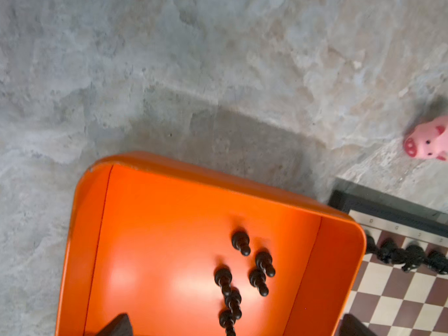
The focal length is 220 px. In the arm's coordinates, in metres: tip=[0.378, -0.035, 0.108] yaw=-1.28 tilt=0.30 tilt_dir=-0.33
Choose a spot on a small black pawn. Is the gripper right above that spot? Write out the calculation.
Small black pawn: at (255, 277)
Spot straight below the gripper: (212, 236)
Gap right in the picture ≈ 0.036 m
Gap up in the picture ≈ -0.036 m
Picture right, in the arm's axes = (cos(yaw), sin(yaw)) = (cos(-1.28), sin(-1.28)) = (0.287, -0.958)
Picture up, in the arm's axes = (-sin(yaw), cos(yaw)) = (0.958, 0.287)
Move = gap right * picture right + gap up * picture up = 0.036 * (0.287, -0.958) + (-0.036) * (0.958, 0.287) = (-0.024, -0.045) m
Goal = tip + move = (0.378, -0.035) + (-0.024, -0.045) = (0.354, -0.080) m
Distance to move = sqrt((-0.024)^2 + (-0.045)^2) = 0.051 m
Lined up (within 0.02 m)? 0.051 >= 0.02, so no
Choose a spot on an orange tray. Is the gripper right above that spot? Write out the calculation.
Orange tray: at (159, 211)
Spot straight below the gripper: (212, 236)
Gap right in the picture ≈ -0.041 m
Gap up in the picture ≈ 0.023 m
Picture right, in the arm's axes = (cos(yaw), sin(yaw)) = (cos(-1.28), sin(-1.28)) = (0.287, -0.958)
Picture up, in the arm's axes = (-sin(yaw), cos(yaw)) = (0.958, 0.287)
Move = gap right * picture right + gap up * picture up = -0.041 * (0.287, -0.958) + 0.023 * (0.958, 0.287) = (0.010, 0.046) m
Goal = tip + move = (0.378, -0.035) + (0.010, 0.046) = (0.388, 0.011) m
Distance to move = sqrt(0.010^2 + 0.046^2) = 0.047 m
Lined up (within 0.02 m)? 0.047 >= 0.02, so no
